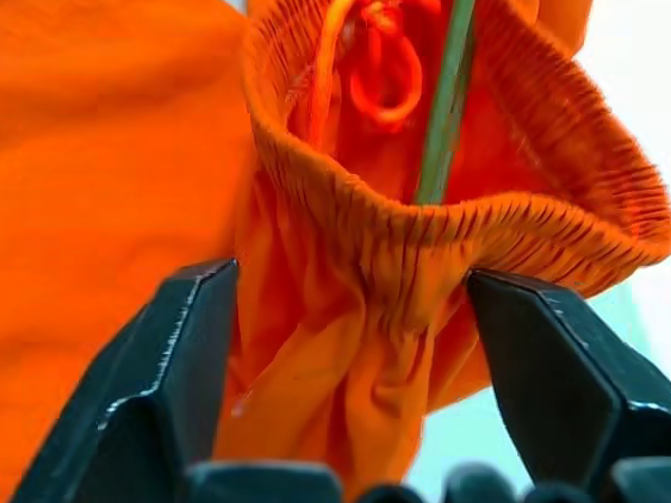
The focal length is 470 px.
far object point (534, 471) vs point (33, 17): Point (33, 17)
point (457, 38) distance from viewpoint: 4.7 in
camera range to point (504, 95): 5.2 in
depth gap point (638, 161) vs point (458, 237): 0.9 in
